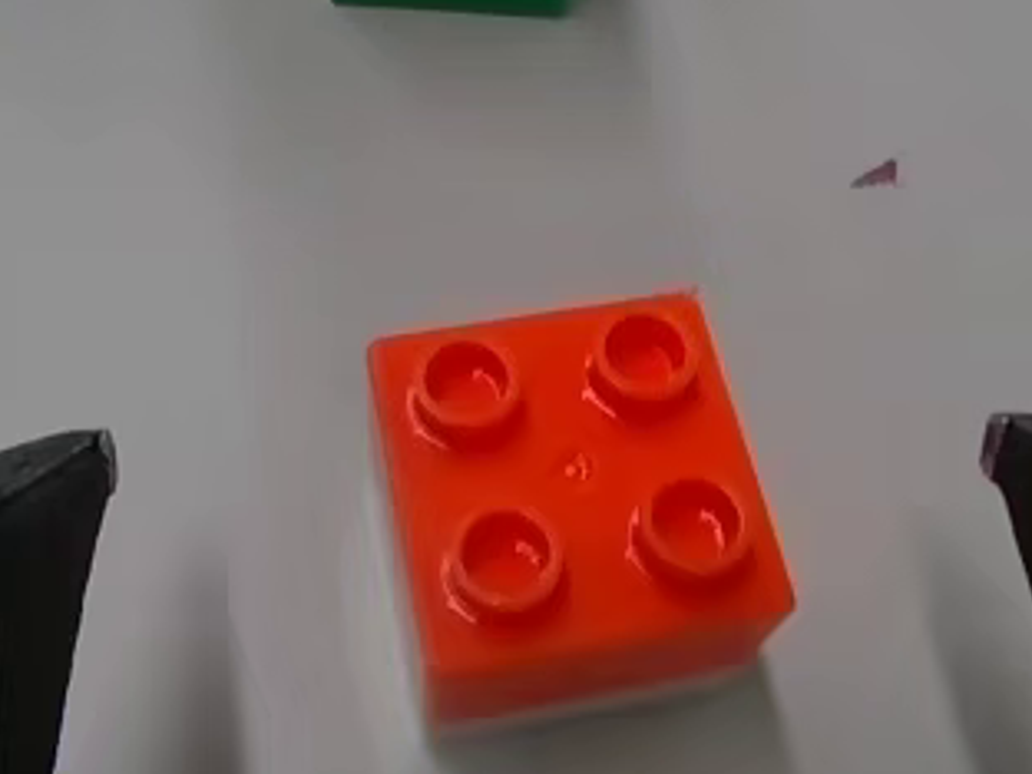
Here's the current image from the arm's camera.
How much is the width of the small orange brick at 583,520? About 3.1 cm, judging by the image.
